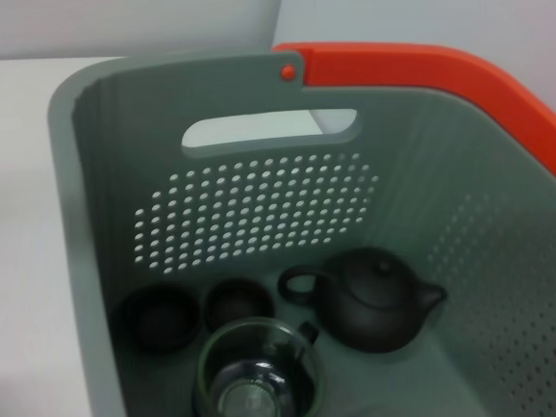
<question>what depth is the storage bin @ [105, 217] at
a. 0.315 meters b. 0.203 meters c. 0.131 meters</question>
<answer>a</answer>
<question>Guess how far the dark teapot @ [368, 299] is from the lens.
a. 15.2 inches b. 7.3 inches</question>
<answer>a</answer>
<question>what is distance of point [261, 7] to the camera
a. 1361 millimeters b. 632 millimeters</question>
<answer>b</answer>
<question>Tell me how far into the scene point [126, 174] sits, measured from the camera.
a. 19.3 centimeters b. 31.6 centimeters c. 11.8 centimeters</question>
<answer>b</answer>
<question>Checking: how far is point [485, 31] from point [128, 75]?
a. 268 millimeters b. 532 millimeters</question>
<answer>a</answer>
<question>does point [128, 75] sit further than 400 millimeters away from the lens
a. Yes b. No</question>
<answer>b</answer>
